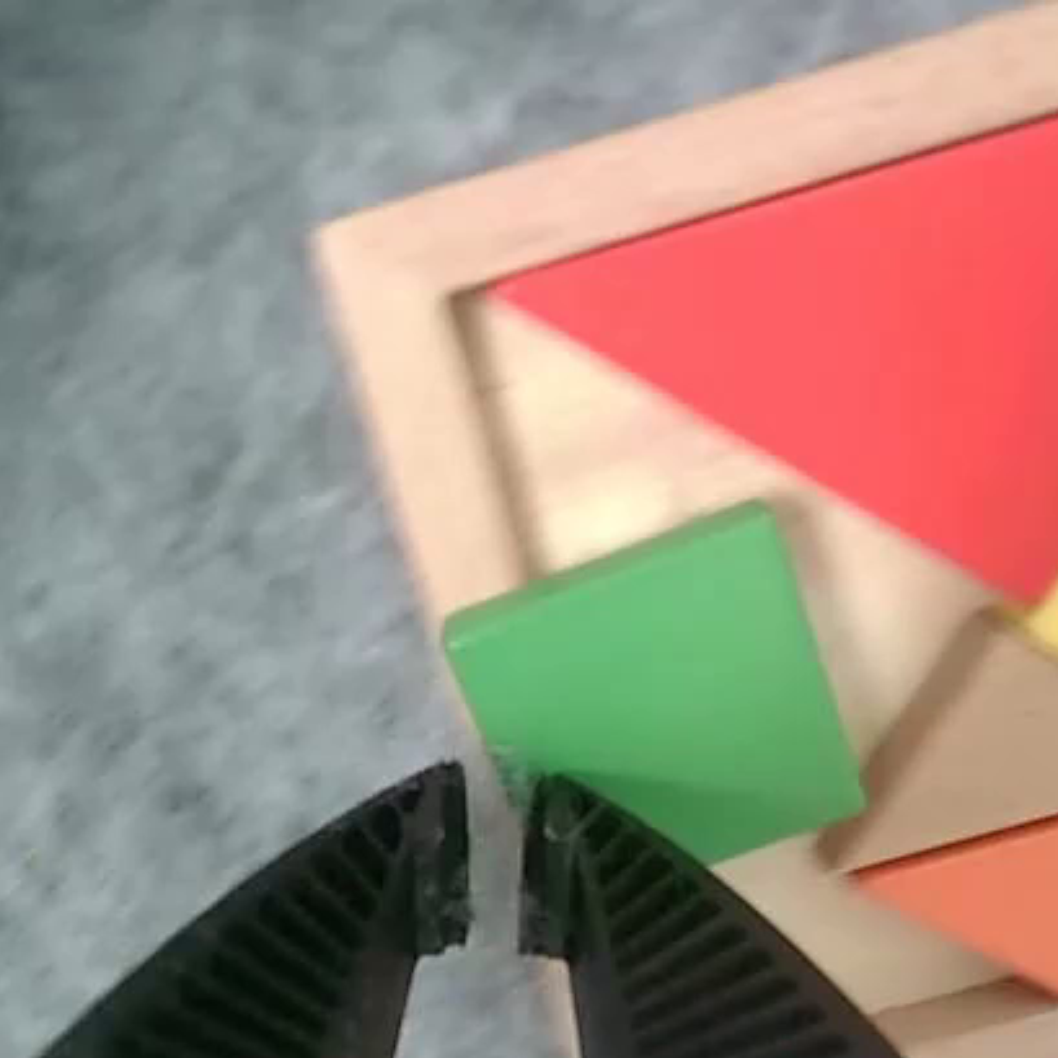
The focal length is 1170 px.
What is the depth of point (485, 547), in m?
0.124
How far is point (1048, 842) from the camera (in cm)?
13.6
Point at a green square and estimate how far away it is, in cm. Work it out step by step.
Pixel: (650, 673)
Endpoints: (502, 767), (815, 653)
Size in the image = sqrt((815 - 502)^2 + (767 - 653)^2) = 333 px
Real size: about 3.6 cm
Depth = focal length * real size / size in the image = 1170 * 3.6 / 333 = 12.6 cm
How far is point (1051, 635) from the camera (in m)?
0.129
